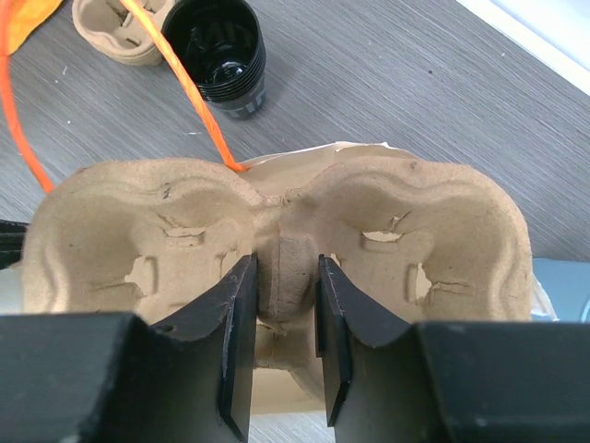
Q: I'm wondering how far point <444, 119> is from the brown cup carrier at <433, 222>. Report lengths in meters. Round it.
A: 0.31m
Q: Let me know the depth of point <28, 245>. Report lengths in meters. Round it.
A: 0.15m
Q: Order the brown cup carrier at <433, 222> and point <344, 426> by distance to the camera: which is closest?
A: point <344, 426>
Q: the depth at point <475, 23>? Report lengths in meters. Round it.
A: 0.43m
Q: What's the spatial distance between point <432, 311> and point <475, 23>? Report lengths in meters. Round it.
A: 0.41m
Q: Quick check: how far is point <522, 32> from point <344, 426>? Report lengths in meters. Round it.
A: 0.52m
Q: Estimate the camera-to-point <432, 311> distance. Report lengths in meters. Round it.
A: 0.17m
